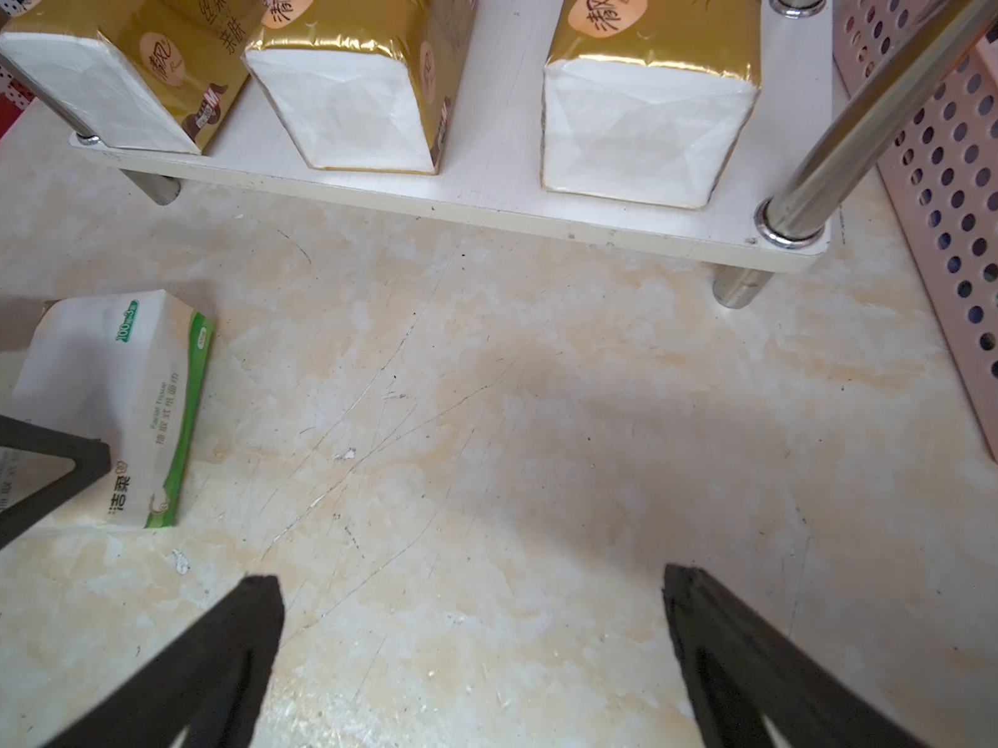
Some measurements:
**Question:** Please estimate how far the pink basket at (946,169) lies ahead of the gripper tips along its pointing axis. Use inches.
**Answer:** Approx. 7.9 inches.

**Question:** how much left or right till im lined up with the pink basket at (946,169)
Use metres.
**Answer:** Right: 0.270 metres.

